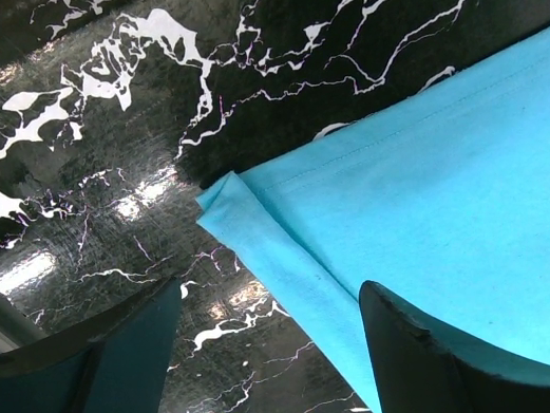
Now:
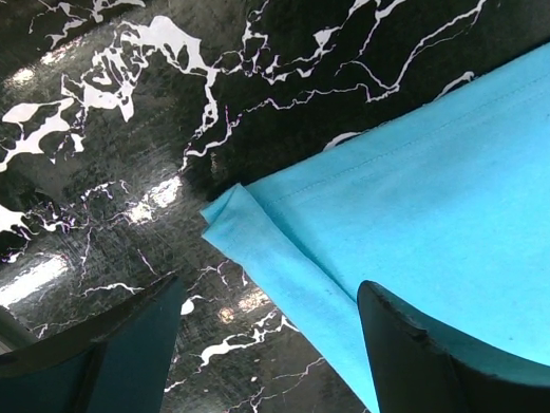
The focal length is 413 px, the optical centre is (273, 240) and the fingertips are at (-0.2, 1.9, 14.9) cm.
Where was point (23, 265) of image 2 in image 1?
[21, 251]
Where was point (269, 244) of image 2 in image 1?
[261, 230]
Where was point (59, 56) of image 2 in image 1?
[59, 46]
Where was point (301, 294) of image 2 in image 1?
[291, 279]
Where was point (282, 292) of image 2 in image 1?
[273, 277]
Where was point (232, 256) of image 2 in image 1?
[226, 241]
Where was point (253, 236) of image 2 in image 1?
[246, 222]
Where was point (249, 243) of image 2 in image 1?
[242, 229]
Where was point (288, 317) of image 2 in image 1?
[279, 302]
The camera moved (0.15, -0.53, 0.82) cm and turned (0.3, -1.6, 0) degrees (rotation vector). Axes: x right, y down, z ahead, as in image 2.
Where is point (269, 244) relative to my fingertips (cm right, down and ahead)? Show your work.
In image 1: (261, 230)
Lens distortion: small, but the point shifts too little to triangulate reliably
Depth by eye: about 18.2 cm
Right of the camera = (x - centre x) * depth / focal length = (269 - 273) * 18.2 / 413 = -0.2 cm
Down from the camera = (y - centre y) * depth / focal length = (244 - 240) * 18.2 / 413 = 0.2 cm
Offset = (right, down, depth) - fingertips = (-0.2, 0.2, 18.2) - (-0.2, 1.9, 14.9) = (0.0, -1.7, 3.3) cm
If I closed now, would that point be between the fingertips? no
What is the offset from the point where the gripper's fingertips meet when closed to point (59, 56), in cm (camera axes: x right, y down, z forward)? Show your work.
In image 1: (59, 46)
Lens distortion: small
Without the rotation = (59, 46) rotated by (-0.3, 1.6, 0) degrees = (74, 51)
Parallax in x = 74 - 59 = 15 px
Pixels from centre = 74 - 273 = -199 px
Depth = (focal length * move right - pixels from centre * move ahead) / parallax = (413 * 0.15 - (-199) * 0.82) / 15 = (61.95 - (-163.18)) / 15 = 225.13 / 15 = 15.0 cm
Right of the camera: about -7.9 cm
Down from the camera: about -6.8 cm
Offset = (right, down, depth) - fingertips = (-7.9, -6.8, 15.0) - (-0.2, 1.9, 14.9) = (-7.7, -8.7, 0.1) cm
If I closed now, would that point be between the fingertips? no
